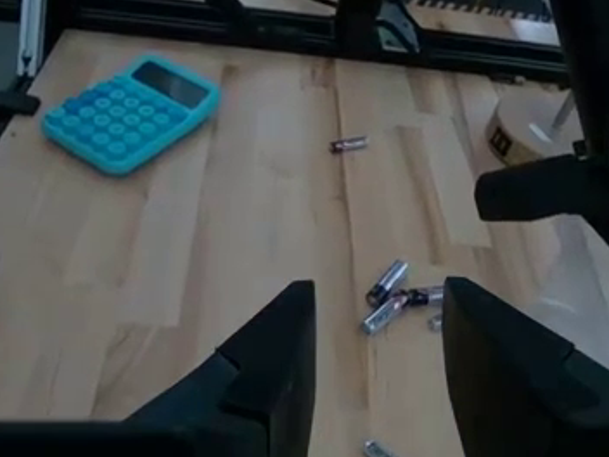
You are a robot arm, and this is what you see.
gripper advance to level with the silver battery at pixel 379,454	19 centimeters
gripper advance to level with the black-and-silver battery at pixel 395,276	32 centimeters
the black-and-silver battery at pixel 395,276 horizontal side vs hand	right
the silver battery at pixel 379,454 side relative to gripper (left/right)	right
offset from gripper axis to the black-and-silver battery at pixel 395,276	6 centimeters to the right; 17 centimeters down
